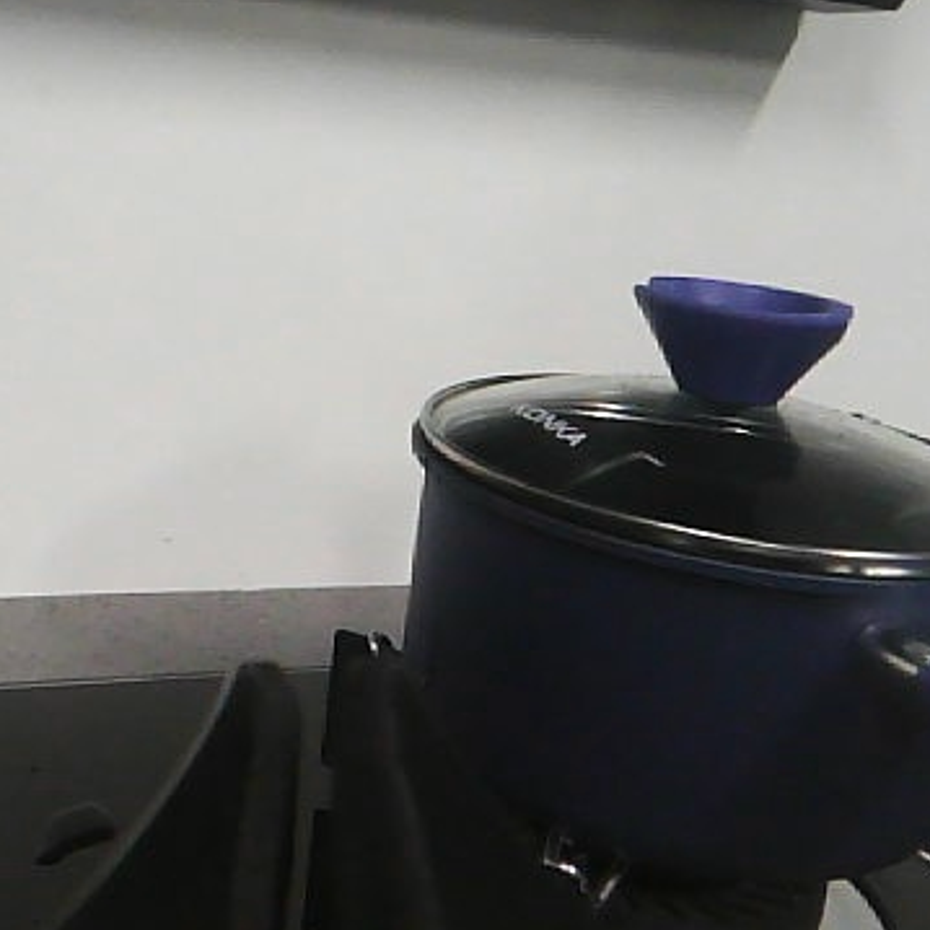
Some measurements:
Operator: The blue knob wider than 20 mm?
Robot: yes
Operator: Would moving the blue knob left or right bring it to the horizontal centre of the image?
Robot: left
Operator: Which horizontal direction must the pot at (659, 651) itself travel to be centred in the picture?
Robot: left
